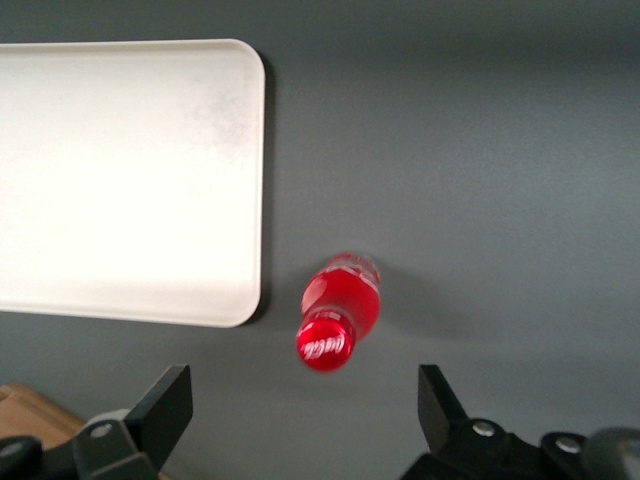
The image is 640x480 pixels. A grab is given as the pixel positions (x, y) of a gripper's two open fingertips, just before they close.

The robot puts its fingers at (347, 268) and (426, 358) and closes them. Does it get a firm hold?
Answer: No

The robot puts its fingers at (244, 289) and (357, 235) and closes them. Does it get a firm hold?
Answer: No

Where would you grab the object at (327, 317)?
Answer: [[289, 298], [380, 326]]

